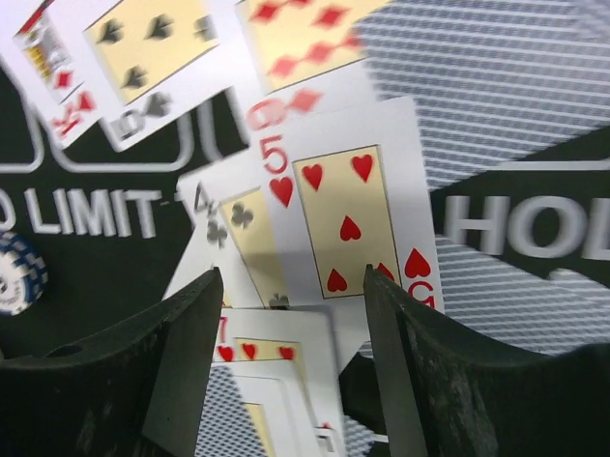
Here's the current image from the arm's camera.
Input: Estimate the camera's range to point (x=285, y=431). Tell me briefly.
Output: Approximately 18.5 cm.
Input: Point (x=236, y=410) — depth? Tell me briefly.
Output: Maybe 19.2 cm.
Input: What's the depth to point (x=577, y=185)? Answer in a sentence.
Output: It's 12.1 cm away.
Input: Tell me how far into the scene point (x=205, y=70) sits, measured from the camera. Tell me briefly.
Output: Roughly 14.3 cm.
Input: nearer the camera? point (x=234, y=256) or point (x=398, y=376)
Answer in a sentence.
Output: That's point (x=398, y=376).
